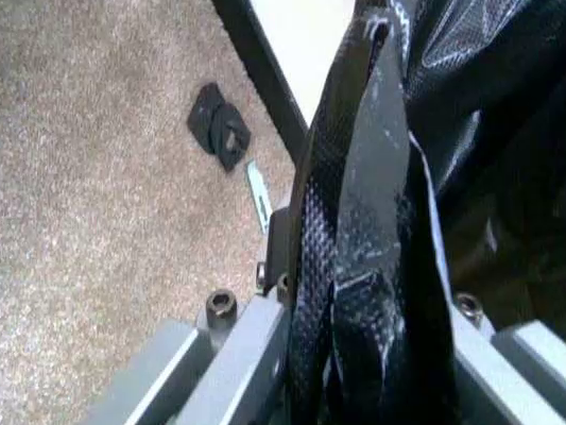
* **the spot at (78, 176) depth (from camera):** 310 mm
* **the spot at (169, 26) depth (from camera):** 371 mm
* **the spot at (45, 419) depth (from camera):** 295 mm
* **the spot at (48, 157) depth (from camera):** 292 mm
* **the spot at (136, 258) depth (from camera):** 352 mm
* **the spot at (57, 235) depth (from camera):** 299 mm
